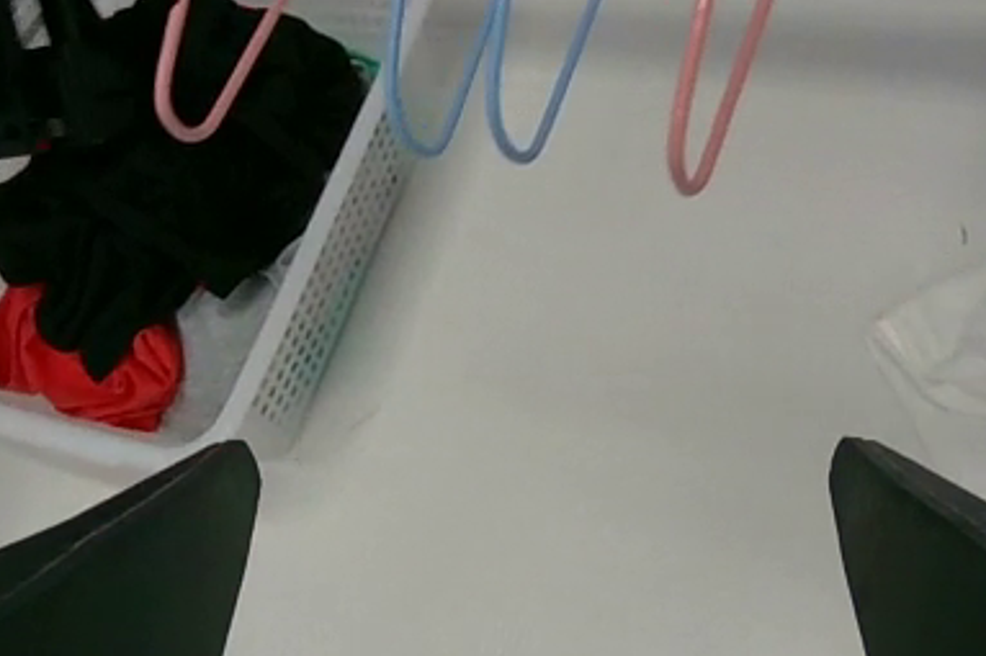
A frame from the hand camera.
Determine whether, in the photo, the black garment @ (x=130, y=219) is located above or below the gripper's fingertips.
The black garment @ (x=130, y=219) appears above the gripper's fingertips in the photo.

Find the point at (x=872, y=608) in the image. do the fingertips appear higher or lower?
In the image, the fingertips appear higher than the point at (x=872, y=608).

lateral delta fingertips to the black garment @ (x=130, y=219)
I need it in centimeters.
Centering the tool tip on the black garment @ (x=130, y=219) calls for a sideways translation of 21.6cm left.

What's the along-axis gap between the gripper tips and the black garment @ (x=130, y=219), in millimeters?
The black garment @ (x=130, y=219) lies ahead of the gripper tips, along the gripper axis, by 299mm.

